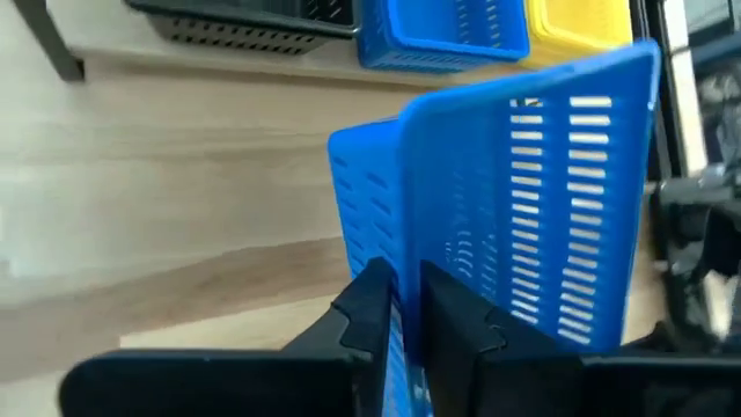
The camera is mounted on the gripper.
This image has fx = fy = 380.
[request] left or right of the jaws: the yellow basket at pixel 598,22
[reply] Right
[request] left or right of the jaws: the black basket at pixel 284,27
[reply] Left
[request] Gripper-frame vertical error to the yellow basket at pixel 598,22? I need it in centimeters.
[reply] Up by 10.0 cm
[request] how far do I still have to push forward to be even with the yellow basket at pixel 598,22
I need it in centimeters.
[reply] 26.0 cm
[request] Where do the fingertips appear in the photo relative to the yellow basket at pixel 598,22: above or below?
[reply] Below
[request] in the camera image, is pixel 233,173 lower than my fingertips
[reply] No
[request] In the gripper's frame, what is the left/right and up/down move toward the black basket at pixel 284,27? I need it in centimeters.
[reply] Left by 5.7 cm / up by 8.0 cm
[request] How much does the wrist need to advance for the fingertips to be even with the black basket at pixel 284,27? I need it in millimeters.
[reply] 120 mm
